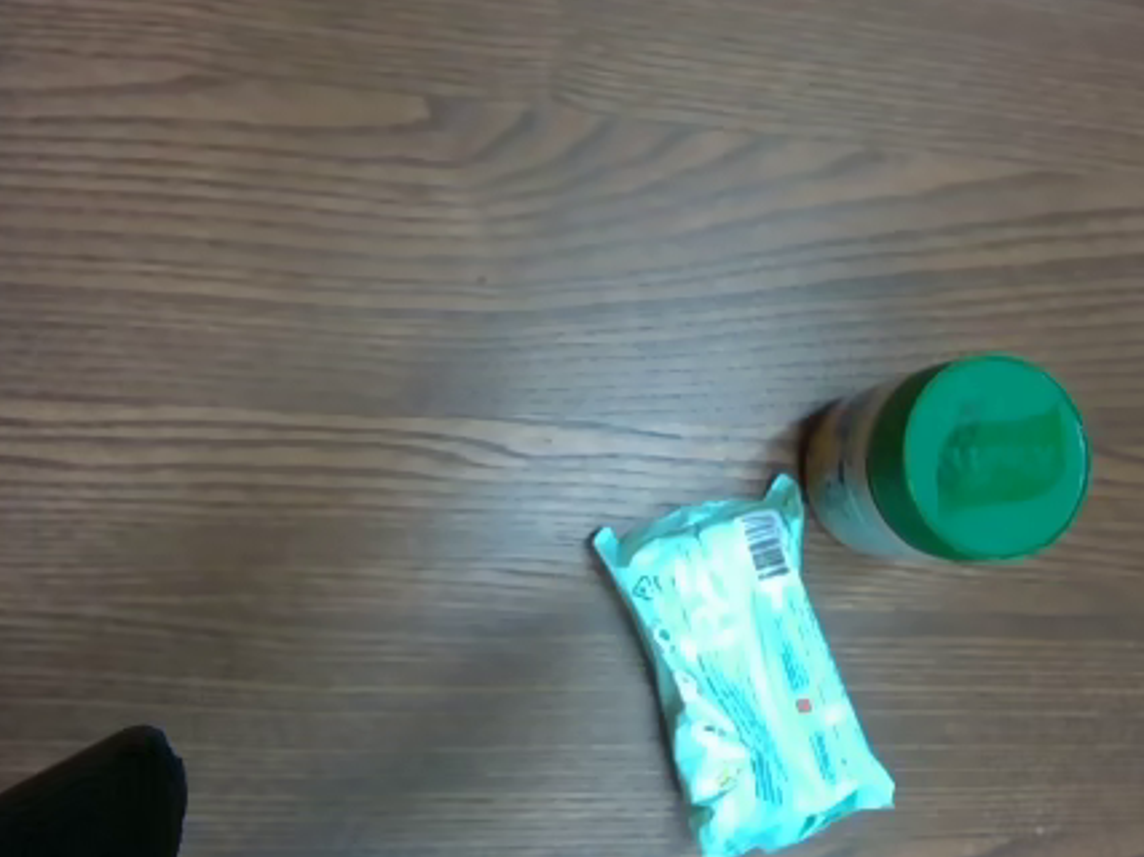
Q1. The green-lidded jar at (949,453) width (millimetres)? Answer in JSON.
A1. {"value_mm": 59}

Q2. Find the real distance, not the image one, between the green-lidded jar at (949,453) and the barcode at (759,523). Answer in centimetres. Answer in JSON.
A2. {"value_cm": 7.8}

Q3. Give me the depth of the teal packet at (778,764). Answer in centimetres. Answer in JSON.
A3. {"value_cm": 30.9}

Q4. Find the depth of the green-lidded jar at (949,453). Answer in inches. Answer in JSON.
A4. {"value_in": 10.5}

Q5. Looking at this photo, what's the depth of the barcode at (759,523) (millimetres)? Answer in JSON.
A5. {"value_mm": 320}

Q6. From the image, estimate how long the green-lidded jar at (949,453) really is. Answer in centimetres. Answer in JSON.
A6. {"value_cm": 9.8}

